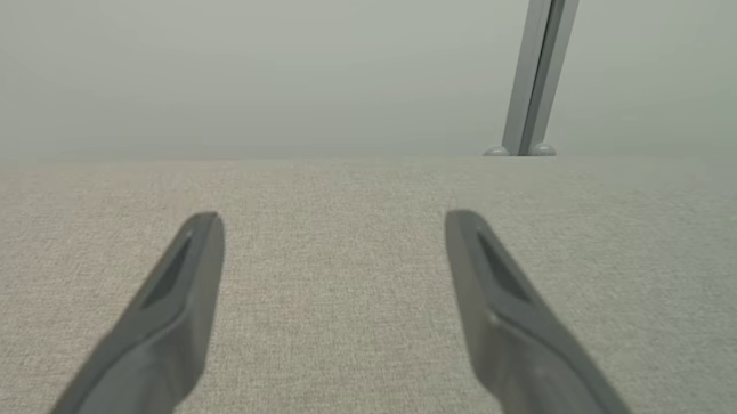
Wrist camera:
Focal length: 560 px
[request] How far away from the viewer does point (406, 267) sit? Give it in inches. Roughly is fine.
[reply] About 14in from the camera.
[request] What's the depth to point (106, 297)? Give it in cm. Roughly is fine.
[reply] It's 31cm away.
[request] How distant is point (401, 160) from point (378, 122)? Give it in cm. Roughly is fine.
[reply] 31cm or so.
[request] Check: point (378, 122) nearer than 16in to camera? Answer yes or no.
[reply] no
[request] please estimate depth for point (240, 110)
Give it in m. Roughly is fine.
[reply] I'd estimate 0.75m.
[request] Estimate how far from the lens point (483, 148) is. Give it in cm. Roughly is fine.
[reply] Roughly 83cm from the viewpoint.
